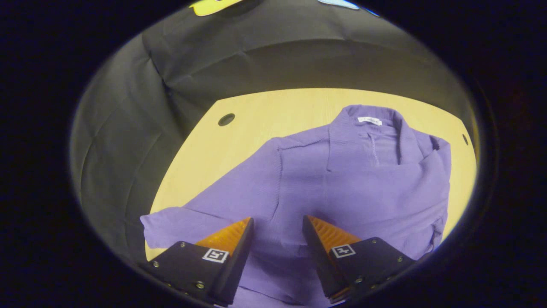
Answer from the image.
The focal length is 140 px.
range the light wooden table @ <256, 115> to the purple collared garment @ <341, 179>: 26 cm.
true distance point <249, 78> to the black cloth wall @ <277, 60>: 13 cm.
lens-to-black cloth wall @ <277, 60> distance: 30 cm.
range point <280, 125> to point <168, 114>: 73 cm.
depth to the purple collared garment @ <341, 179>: 17 cm.
